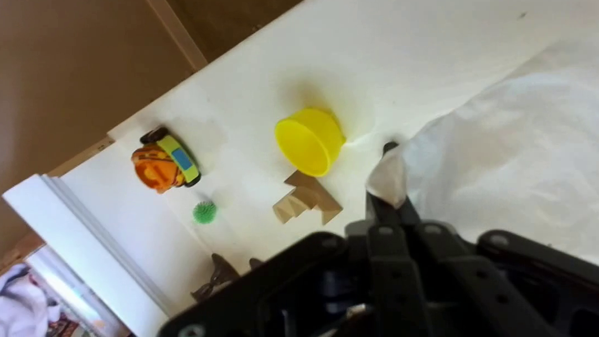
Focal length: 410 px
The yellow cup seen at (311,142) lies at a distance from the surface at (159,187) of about 358 mm.
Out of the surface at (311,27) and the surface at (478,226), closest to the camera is the surface at (478,226).
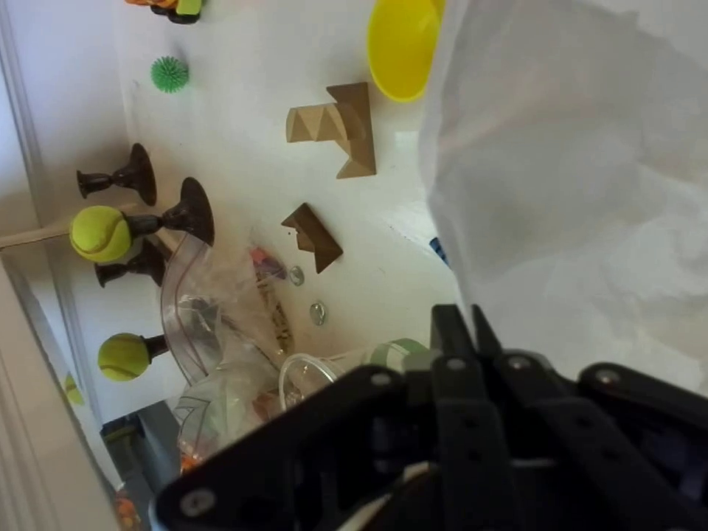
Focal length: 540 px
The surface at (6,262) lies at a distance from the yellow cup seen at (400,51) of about 704 mm.
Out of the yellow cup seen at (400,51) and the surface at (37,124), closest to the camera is the yellow cup seen at (400,51).
